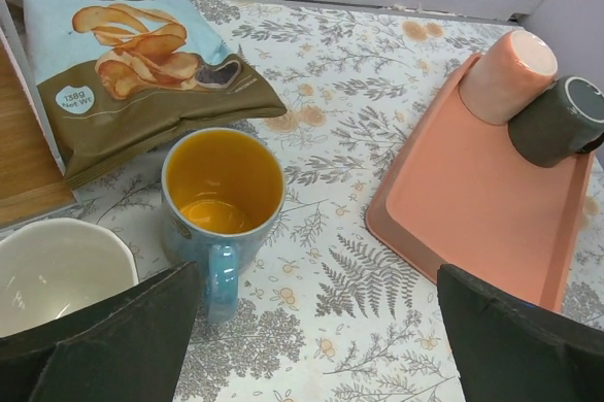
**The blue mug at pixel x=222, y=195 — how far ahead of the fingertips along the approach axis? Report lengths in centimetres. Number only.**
17.1

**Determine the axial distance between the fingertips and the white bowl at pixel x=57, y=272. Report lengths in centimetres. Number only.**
5.0

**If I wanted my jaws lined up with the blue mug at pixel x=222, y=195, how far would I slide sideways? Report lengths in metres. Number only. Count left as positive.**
0.090

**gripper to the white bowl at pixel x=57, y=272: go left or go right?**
left

